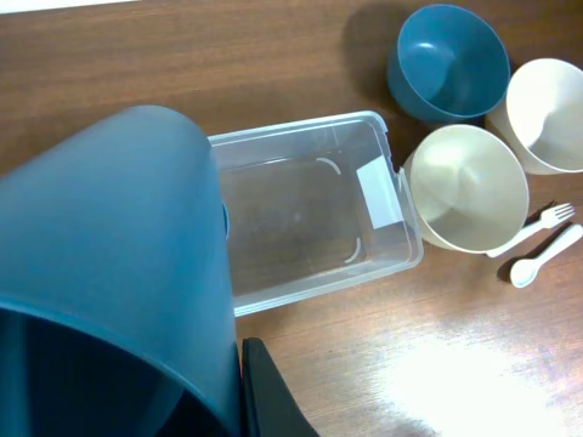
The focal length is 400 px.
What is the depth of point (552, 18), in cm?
65.5
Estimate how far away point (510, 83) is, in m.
0.56
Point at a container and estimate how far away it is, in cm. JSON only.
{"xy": [324, 236], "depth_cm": 52.1}
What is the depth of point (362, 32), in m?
0.59
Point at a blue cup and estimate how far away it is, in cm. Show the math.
Location: (448, 64)
Edge pixels: (389, 64), (509, 64)
Span in pixels = 509 - 389 = 120 px
True span ≈ 17.1 cm
Distance from the camera = focal length × true span / span in pixels = 400 × 17.1 / 120 = 57.0 cm
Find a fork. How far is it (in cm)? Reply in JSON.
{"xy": [556, 214], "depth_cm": 58.0}
